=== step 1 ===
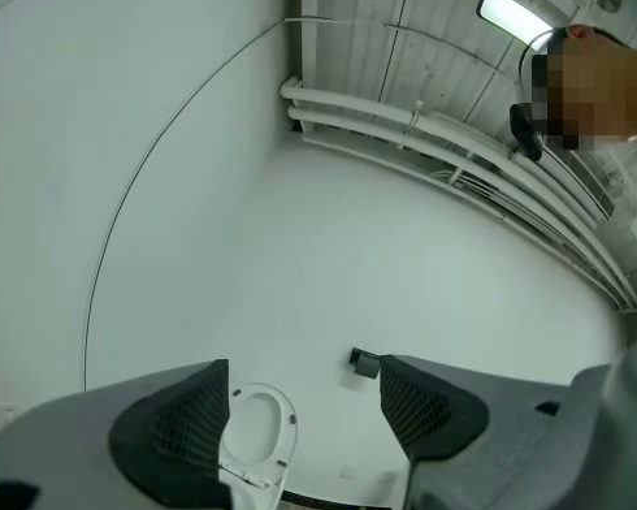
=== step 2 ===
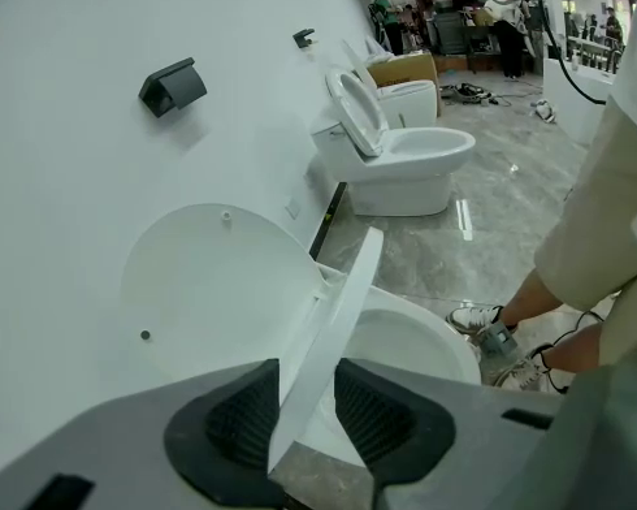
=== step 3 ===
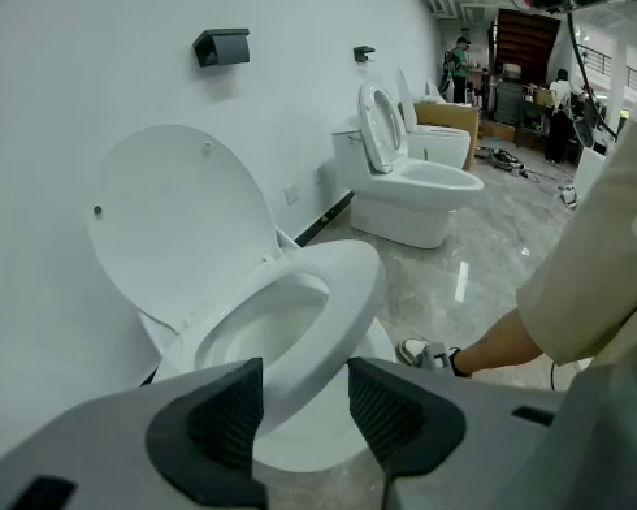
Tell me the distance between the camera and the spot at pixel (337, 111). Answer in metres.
roughly 1.12 m

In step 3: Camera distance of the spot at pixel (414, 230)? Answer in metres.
roughly 1.04 m

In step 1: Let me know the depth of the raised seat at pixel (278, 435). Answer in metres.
roughly 0.63 m

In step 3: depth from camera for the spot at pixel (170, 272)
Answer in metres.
roughly 0.36 m

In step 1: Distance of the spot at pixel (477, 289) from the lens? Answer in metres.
roughly 1.27 m

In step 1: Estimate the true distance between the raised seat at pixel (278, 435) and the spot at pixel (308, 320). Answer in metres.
roughly 0.64 m

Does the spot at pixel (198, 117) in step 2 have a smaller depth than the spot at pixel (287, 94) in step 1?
yes

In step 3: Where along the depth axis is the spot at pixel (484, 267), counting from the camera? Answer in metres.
roughly 0.90 m

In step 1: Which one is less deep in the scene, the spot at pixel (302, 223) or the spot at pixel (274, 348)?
the spot at pixel (274, 348)

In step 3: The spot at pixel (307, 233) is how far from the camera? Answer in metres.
roughly 1.26 m

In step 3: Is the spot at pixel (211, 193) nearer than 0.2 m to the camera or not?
no

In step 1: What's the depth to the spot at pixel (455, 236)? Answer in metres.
roughly 1.44 m

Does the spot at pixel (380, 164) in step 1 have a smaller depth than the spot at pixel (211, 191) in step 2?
no

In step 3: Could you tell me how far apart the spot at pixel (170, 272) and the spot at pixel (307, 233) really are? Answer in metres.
roughly 0.95 m

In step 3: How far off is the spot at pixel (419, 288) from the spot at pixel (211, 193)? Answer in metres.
roughly 0.93 m

